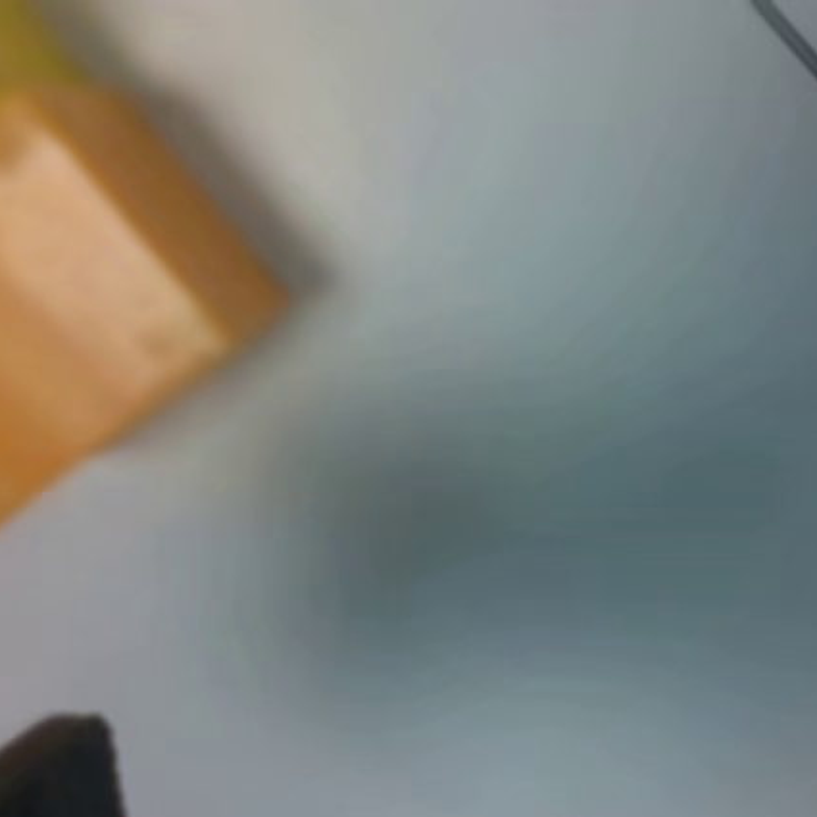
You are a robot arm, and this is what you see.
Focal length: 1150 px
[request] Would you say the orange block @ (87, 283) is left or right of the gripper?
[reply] Left.
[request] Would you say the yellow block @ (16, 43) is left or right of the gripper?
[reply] Left.
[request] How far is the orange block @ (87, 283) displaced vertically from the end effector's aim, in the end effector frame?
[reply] Up: 4.1 centimetres.
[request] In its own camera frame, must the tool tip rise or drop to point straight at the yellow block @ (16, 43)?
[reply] Up.
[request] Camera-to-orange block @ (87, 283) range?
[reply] 14.0 centimetres.
